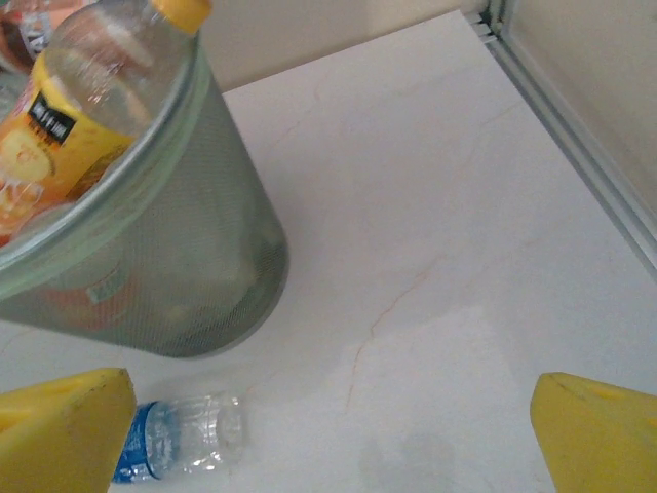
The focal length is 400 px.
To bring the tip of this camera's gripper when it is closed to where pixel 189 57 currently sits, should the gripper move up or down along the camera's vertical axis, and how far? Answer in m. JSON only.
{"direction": "up", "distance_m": 0.135}

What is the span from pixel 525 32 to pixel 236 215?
524 mm

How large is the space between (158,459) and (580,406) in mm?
377

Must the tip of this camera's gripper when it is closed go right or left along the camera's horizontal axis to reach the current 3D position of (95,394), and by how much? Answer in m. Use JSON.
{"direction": "left", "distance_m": 0.048}

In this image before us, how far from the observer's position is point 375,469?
35.6cm

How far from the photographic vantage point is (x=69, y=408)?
0.239 ft

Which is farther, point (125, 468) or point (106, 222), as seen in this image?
point (125, 468)

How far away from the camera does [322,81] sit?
583 millimetres

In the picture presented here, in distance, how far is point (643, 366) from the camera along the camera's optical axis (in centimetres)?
35.2

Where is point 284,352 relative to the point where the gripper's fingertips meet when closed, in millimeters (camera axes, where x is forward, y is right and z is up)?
(324, -45, -76)

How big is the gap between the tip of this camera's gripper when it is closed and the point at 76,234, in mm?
154

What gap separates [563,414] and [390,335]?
0.33 meters

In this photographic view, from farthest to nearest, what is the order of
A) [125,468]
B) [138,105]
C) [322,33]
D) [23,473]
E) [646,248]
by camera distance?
[322,33] → [646,248] → [125,468] → [138,105] → [23,473]

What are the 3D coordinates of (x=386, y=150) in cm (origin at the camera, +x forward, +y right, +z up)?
(50.7, 7.5, 12.1)

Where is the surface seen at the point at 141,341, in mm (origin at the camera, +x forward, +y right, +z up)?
(326, -151, -77)

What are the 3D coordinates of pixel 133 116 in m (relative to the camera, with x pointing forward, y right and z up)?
(0.223, -0.107, 0.072)

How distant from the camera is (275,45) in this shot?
578 millimetres

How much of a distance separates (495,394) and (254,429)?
0.23 meters

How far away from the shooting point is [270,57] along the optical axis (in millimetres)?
592

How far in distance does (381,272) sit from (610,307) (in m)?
0.22

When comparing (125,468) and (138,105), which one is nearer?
(138,105)

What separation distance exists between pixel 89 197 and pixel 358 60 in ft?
1.65

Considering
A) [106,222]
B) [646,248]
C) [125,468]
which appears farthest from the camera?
[646,248]

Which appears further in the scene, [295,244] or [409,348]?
[295,244]

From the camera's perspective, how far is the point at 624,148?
1.502 ft

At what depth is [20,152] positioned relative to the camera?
0.721 ft

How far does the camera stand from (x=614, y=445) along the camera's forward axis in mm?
69
